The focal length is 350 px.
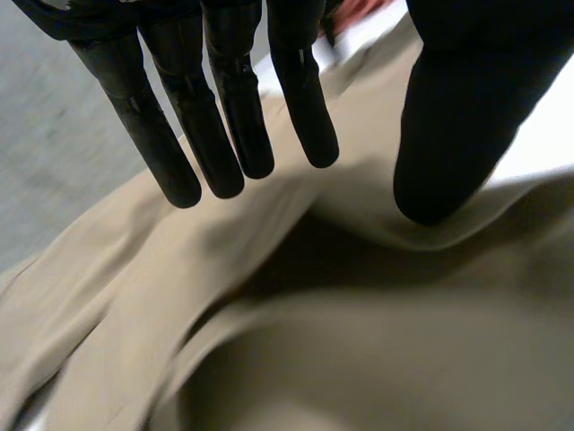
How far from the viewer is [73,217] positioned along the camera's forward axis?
0.643m

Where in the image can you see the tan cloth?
[270,360]

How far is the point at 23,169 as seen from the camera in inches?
23.37

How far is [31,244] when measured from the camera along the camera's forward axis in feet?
1.978

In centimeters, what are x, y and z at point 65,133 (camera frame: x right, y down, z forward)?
(-40.2, -15.4, 63.2)

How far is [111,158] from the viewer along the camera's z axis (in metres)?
0.682

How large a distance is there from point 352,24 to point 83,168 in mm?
531

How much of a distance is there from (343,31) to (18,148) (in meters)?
0.565

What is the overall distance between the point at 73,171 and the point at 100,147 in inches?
2.63

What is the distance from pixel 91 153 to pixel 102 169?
35 millimetres

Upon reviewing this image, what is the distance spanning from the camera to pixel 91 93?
0.658m

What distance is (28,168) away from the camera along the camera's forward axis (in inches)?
23.55

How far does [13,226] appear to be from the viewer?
1.923ft

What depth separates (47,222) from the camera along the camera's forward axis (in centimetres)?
61.7

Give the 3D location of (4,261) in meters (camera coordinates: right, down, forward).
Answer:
(-0.470, 0.072, 0.580)
